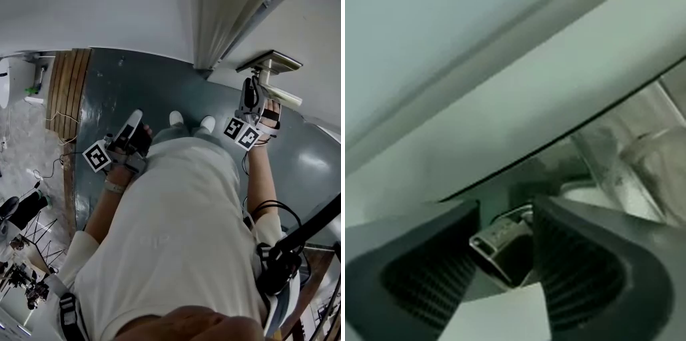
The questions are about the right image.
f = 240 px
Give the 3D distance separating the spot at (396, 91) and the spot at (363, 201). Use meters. The direct distance between the spot at (396, 91) and the spot at (363, 201) works out to 0.213 meters.
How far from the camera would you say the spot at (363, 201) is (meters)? Seen from the camera, the spot at (363, 201) lies at a depth of 0.199 meters.
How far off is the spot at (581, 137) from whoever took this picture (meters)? Judging by eye, the spot at (581, 137) is 0.128 meters from the camera.
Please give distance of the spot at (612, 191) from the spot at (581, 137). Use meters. Going straight from the spot at (612, 191) to the spot at (581, 137) covers 0.032 meters.
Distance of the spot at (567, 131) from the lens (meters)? The camera is separated from the spot at (567, 131) by 0.133 meters.
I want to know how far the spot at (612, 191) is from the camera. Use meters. From the lens, the spot at (612, 191) is about 0.123 meters away.
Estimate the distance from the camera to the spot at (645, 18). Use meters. Measured from the camera, the spot at (645, 18) is 0.111 meters away.
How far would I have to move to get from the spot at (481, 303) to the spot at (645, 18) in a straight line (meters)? The 3D distance between the spot at (481, 303) and the spot at (645, 18) comes to 0.206 meters.
